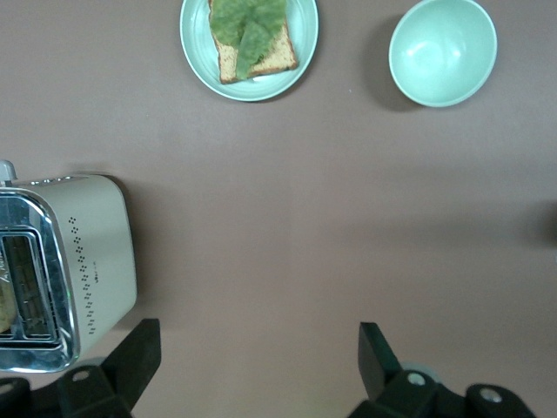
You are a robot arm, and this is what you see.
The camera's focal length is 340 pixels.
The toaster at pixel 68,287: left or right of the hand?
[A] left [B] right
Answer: [A] left
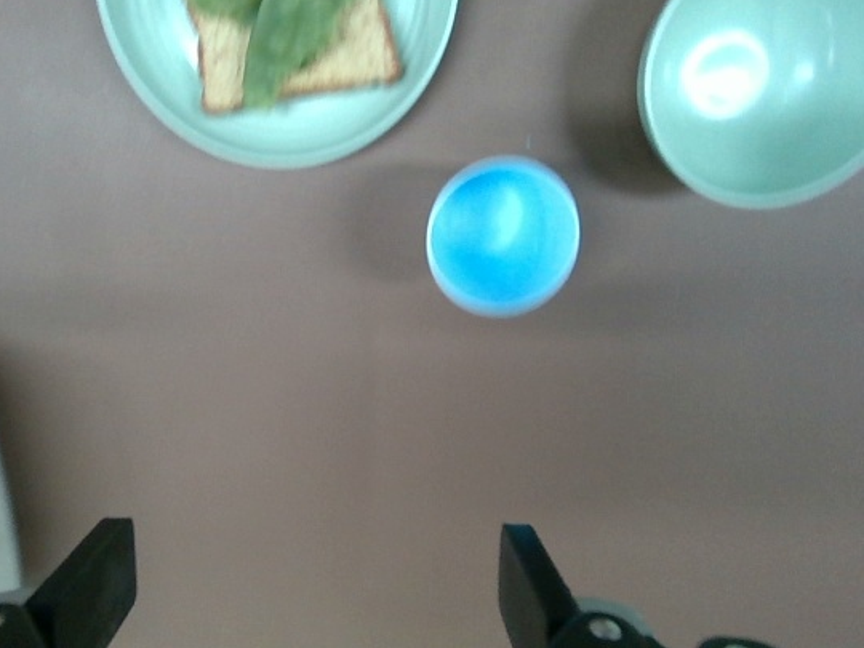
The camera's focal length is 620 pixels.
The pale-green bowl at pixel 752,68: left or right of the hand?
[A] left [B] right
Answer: [B] right
